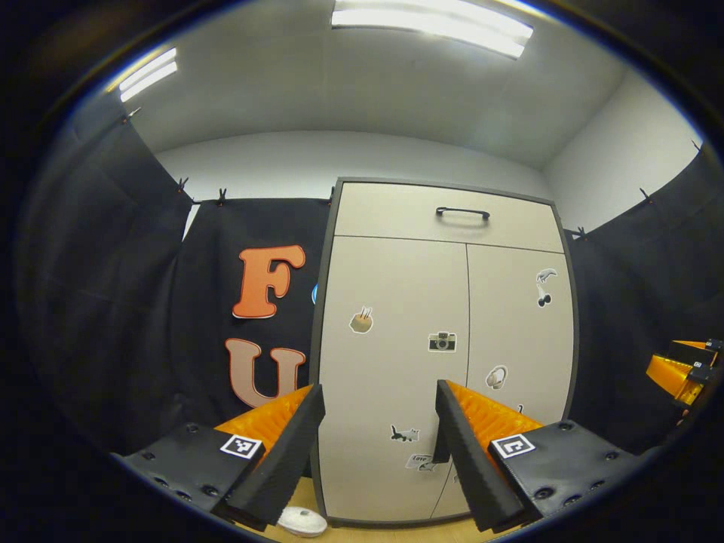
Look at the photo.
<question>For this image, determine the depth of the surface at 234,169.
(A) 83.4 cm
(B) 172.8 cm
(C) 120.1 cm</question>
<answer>B</answer>
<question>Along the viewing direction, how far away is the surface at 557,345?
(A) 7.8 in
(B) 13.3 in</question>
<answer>B</answer>
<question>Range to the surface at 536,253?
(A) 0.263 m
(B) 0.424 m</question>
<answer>B</answer>
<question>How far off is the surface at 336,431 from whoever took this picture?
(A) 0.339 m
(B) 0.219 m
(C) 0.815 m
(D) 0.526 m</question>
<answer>A</answer>
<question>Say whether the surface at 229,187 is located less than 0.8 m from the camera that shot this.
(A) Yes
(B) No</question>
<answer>B</answer>
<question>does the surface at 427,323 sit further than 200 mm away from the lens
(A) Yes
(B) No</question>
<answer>A</answer>
